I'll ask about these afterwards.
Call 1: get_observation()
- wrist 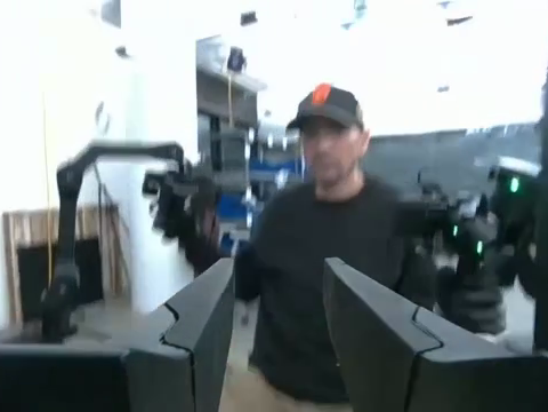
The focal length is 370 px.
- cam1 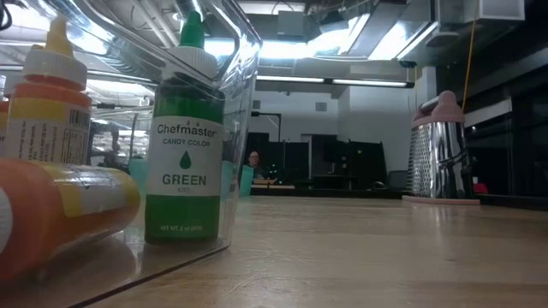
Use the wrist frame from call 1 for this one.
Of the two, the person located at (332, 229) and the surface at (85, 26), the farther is the surface at (85, 26).
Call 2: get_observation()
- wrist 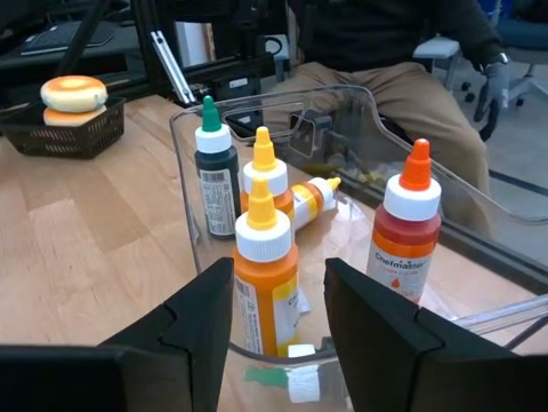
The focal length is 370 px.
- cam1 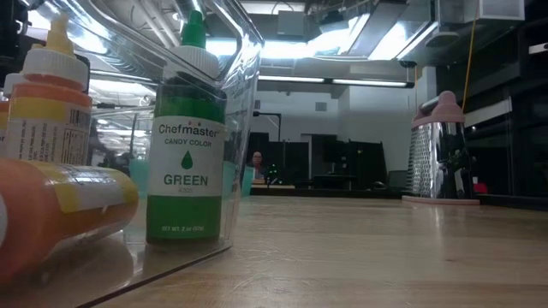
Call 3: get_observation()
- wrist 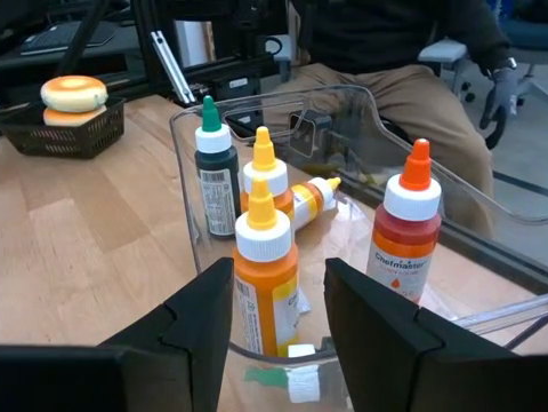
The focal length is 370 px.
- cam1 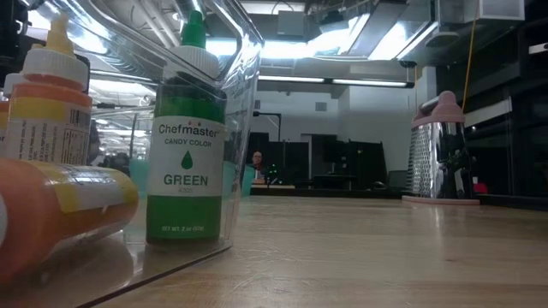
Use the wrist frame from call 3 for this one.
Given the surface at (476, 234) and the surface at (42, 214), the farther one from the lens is the surface at (42, 214).
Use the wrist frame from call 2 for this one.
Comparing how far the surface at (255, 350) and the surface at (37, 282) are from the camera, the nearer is the surface at (255, 350).
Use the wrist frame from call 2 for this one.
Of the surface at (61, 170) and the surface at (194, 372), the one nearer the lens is the surface at (194, 372).
